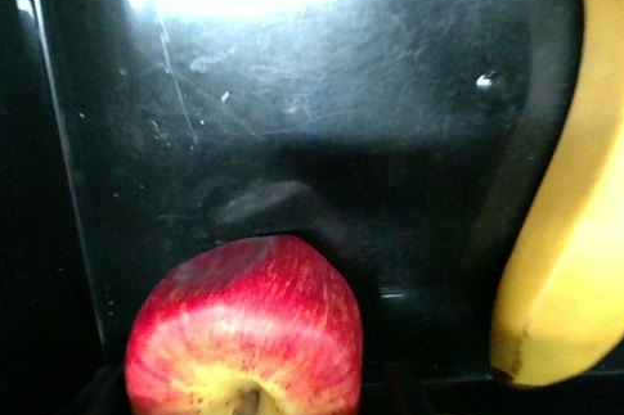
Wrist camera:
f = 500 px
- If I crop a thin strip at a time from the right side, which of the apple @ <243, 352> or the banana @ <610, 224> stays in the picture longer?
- The apple
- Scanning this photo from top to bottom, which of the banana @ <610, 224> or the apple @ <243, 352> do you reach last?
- The apple
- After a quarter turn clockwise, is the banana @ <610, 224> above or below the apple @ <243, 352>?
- Below
